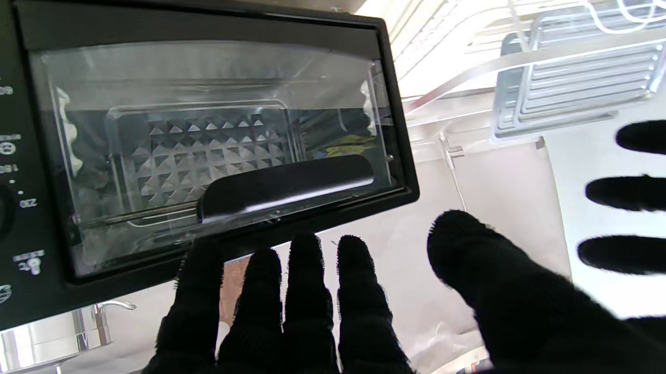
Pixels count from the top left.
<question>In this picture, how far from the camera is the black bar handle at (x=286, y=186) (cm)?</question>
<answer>17.7 cm.</answer>
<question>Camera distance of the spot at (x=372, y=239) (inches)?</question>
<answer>25.8 in.</answer>
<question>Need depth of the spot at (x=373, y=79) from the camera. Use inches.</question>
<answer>10.3 in.</answer>
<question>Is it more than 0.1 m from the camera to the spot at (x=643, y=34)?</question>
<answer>Yes.</answer>
